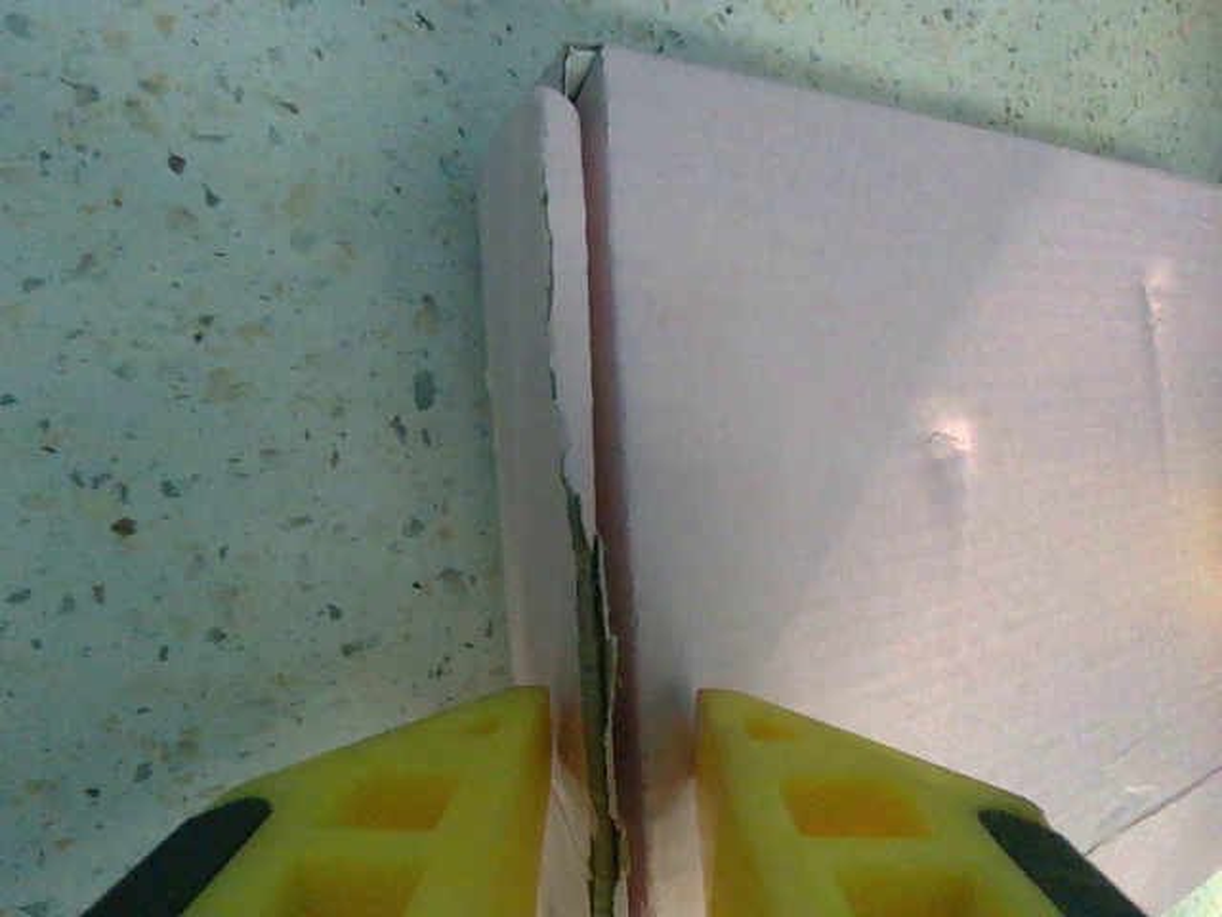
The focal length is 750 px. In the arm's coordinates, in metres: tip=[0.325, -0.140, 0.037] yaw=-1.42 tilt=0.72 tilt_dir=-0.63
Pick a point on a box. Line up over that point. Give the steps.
Box: at (860, 373)
Going straight down, the gripper lands at: (620, 730)
Offset right in the picture ≈ 0.038 m
Offset up in the picture ≈ 0.047 m
Picture right, in the arm's axes = (cos(yaw), sin(yaw)) = (cos(-1.42), sin(-1.42)) = (0.150, -0.989)
Picture up, in the arm's axes = (-sin(yaw), cos(yaw)) = (0.989, 0.150)
Move = offset right * picture right + offset up * picture up = 0.038 * (0.150, -0.989) + 0.047 * (0.989, 0.150) = (0.052, -0.031) m
Goal = tip + move = (0.325, -0.140) + (0.052, -0.031) = (0.377, -0.171) m
Length of the move = sqrt(0.052^2 + (-0.031)^2) = 0.061 m
Already lined up (within 0.02 m)? 0.061 >= 0.02, so no
